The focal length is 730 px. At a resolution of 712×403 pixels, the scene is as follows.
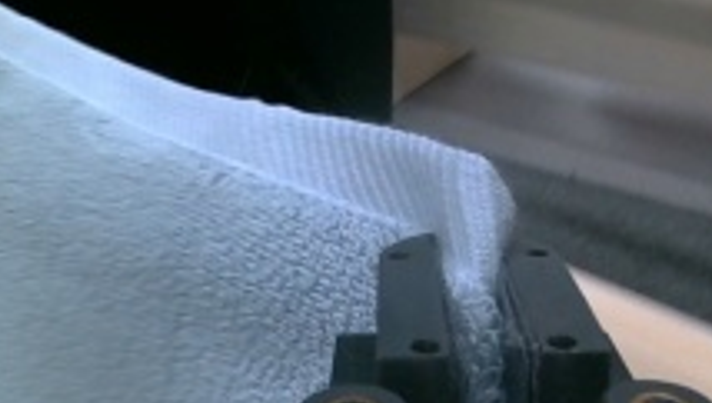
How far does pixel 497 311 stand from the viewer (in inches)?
3.66

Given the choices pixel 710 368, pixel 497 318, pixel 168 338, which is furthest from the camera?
pixel 710 368

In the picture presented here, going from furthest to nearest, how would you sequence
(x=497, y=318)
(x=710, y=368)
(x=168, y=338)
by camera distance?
(x=710, y=368) → (x=168, y=338) → (x=497, y=318)

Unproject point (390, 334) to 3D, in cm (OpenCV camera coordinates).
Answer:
(0.4, 1.5, 8.0)

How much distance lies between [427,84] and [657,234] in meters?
0.835

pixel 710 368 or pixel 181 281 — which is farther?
pixel 710 368

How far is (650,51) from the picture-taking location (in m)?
1.394

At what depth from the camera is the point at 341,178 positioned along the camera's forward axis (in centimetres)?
13.9

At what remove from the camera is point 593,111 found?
182.9 centimetres

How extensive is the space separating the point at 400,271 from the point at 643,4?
1.421 metres

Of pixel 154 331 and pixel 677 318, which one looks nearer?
pixel 154 331

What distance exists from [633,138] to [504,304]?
1.753m

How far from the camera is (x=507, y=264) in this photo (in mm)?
100

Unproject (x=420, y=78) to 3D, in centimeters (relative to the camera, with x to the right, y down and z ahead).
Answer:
(18.5, -34.0, 203.7)

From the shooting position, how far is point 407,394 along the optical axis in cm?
7.6

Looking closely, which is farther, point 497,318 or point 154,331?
point 154,331

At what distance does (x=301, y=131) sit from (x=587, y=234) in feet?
4.693

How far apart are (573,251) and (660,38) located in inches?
17.47

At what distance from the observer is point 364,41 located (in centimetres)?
142.5

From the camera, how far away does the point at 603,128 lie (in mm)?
1758

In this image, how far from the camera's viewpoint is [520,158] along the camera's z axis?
5.642 ft

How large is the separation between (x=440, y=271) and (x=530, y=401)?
0.95 inches

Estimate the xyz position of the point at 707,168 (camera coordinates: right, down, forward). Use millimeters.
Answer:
(784, -74, 1575)
